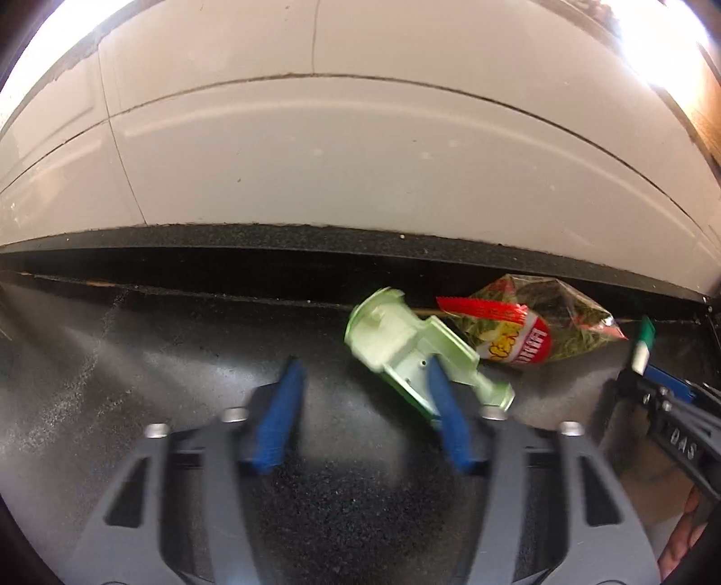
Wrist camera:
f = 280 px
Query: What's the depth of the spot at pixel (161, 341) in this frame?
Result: 0.133 m
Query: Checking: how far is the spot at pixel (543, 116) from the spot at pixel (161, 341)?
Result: 0.253 m
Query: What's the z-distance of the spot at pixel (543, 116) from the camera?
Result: 0.103 m
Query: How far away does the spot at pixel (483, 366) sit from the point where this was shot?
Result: 0.139 m
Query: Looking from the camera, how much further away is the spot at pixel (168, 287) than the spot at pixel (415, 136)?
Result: 0.033 m
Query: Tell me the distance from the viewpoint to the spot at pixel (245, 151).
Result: 0.131 m
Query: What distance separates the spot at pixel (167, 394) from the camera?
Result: 0.114 m
